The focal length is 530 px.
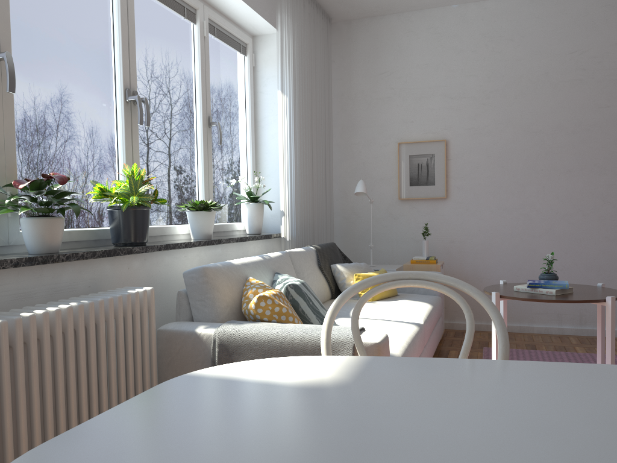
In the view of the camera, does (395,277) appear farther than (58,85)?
No

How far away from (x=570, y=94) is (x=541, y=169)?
0.65 m

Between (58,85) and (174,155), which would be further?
(174,155)

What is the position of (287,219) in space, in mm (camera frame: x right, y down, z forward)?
(-157, -159, 3920)

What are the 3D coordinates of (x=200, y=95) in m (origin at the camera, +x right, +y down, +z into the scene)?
(-0.68, -0.91, 3.36)

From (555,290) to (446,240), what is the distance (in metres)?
2.48

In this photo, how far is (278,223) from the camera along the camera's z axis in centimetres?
410

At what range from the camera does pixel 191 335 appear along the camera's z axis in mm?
2194

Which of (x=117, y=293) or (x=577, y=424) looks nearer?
(x=577, y=424)

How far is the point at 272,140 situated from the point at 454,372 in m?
3.34

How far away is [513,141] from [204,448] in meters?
4.57

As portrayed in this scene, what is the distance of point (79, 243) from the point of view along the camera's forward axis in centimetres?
238

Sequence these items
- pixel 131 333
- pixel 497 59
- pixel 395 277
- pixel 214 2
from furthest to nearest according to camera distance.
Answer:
1. pixel 497 59
2. pixel 214 2
3. pixel 131 333
4. pixel 395 277

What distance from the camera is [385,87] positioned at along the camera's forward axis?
16.4 feet

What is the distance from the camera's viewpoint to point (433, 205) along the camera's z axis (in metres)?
4.90

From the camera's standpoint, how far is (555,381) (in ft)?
2.88

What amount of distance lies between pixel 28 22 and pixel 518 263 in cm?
405

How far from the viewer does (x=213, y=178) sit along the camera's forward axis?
3.58 metres

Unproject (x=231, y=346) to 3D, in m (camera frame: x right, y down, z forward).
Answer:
(-0.30, 0.42, 2.12)

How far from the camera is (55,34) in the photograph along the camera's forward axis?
230 cm

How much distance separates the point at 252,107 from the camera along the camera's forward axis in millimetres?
4065

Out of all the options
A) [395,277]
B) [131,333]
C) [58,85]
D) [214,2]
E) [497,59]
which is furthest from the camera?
[497,59]

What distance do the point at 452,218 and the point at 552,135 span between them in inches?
42.6
